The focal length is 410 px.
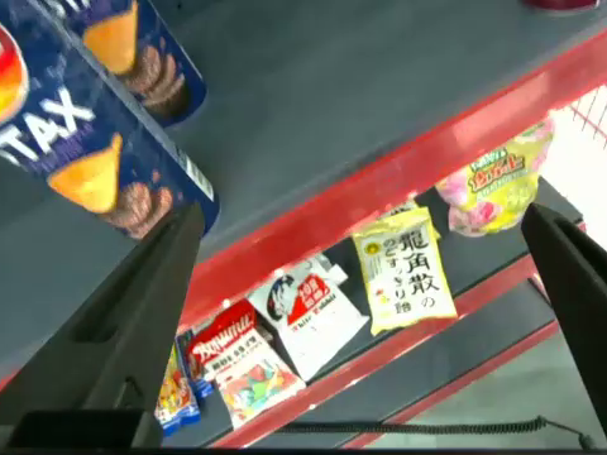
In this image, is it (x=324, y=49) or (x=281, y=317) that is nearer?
(x=324, y=49)

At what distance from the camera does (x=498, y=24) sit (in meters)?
0.300

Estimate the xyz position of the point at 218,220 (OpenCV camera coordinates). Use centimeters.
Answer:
(-6.0, -0.4, 30.1)

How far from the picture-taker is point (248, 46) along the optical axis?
39.5 cm

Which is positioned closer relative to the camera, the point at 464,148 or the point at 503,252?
the point at 464,148

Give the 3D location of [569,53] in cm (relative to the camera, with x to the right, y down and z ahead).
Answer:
(18.6, -12.2, 27.6)

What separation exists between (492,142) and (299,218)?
15.2 cm

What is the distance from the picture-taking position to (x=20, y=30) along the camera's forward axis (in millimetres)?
172

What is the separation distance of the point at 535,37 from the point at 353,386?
0.870 m

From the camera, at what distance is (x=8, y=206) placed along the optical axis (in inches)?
15.70

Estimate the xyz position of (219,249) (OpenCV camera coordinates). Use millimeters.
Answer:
(-58, 16, 290)

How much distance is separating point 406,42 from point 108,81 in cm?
22.4

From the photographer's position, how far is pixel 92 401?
2.71 inches

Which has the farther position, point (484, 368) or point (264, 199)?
point (484, 368)

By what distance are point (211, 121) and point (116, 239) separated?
4.82 inches

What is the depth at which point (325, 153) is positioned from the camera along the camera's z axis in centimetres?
29.6

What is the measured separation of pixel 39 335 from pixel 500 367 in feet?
3.322

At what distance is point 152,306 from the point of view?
0.092 metres

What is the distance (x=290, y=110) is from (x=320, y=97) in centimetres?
2.6

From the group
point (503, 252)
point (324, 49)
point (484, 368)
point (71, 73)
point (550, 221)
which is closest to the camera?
point (550, 221)

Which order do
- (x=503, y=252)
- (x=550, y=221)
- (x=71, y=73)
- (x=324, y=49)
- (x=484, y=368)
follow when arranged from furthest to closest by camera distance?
1. (x=484, y=368)
2. (x=503, y=252)
3. (x=324, y=49)
4. (x=71, y=73)
5. (x=550, y=221)

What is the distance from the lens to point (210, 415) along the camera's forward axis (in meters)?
0.652

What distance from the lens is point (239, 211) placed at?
0.298m
